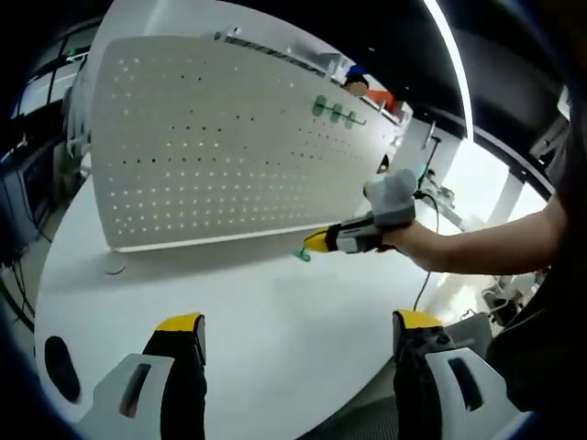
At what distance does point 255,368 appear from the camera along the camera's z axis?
8.24 inches

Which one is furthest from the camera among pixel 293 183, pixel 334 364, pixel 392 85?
pixel 392 85

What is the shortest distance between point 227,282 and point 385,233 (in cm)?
27.2

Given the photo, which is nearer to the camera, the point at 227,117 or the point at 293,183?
the point at 227,117

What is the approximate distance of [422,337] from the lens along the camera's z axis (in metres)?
0.071

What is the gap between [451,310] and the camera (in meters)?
0.409

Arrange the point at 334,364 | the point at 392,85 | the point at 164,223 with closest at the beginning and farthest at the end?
the point at 334,364 → the point at 164,223 → the point at 392,85

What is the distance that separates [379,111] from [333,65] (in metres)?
1.448

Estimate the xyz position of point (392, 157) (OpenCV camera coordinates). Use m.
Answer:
(2.497, -1.750, 4.470)

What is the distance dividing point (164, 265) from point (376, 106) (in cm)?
401.7

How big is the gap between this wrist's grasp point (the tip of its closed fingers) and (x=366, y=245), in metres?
0.173

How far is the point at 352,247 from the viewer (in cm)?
27.2

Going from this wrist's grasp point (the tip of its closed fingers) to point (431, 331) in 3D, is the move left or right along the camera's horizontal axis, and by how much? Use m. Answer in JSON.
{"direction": "right", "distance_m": 0.075}

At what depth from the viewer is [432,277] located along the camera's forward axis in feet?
1.778

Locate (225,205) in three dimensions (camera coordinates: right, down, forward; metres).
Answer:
(-0.140, -0.035, 0.361)

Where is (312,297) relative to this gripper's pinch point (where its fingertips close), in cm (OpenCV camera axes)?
(3.2, 9.0, 22.8)

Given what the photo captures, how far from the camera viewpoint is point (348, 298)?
14.71 inches

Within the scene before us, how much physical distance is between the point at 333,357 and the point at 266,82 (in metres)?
0.455

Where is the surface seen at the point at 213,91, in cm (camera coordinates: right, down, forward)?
(-12.4, -19.6, 21.9)

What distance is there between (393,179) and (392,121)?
4735mm

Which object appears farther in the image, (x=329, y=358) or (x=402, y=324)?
(x=329, y=358)

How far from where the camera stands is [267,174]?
0.373 meters

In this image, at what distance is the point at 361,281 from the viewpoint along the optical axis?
430mm

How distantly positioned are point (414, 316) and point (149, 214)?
383 mm

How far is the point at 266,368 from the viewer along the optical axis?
213 mm

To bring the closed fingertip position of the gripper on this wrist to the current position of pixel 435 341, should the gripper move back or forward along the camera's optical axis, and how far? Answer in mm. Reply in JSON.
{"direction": "back", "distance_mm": 59}

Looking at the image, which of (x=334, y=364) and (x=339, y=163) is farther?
(x=339, y=163)
